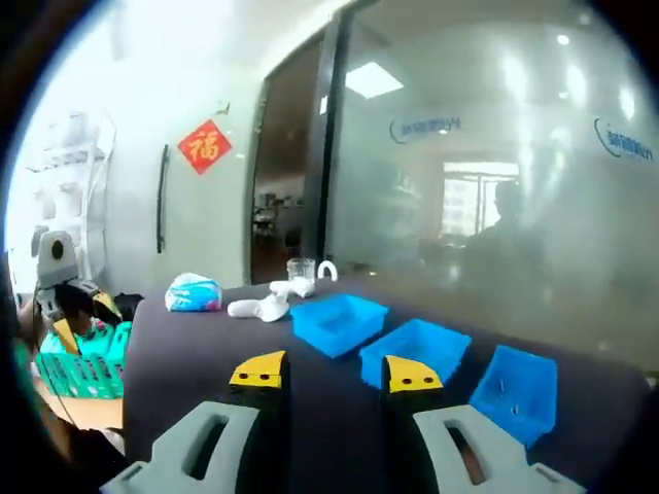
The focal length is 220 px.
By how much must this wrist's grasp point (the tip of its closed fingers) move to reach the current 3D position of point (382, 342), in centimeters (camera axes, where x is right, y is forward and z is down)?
(5.1, 17.9, 7.7)

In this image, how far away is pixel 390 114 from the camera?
0.606 meters

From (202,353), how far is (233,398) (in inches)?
12.19

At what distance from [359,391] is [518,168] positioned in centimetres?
56.6

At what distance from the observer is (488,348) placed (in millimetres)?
349

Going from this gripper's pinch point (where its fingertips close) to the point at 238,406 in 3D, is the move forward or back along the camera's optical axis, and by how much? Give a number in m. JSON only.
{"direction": "back", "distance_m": 0.072}

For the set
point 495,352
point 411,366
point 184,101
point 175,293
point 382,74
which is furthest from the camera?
point 184,101

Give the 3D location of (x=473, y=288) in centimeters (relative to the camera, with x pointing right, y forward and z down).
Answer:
(33.9, 48.4, 8.8)

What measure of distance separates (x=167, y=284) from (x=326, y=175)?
1.435m

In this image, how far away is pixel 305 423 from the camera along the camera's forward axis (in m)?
0.192

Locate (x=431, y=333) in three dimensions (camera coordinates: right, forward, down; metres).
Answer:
(0.163, 0.351, 0.143)

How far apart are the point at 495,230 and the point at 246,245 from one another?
1.598 metres

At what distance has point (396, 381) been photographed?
7.8 centimetres

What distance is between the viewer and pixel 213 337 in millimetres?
335

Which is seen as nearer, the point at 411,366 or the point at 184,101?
the point at 411,366

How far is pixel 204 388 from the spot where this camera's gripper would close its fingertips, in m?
0.243

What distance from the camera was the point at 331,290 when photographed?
672mm

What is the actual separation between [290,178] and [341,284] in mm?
769

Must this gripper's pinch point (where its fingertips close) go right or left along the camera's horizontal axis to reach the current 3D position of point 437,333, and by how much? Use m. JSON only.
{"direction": "right", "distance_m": 0.159}

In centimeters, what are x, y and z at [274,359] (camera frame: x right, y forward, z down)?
(-3.2, 9.2, 5.0)

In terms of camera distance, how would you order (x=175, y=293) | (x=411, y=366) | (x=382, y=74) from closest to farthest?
(x=411, y=366)
(x=175, y=293)
(x=382, y=74)

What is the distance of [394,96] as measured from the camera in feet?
1.902

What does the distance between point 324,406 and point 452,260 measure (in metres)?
0.467

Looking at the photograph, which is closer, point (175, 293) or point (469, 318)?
point (175, 293)

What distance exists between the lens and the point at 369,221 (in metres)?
0.723

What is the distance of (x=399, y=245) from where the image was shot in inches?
25.46
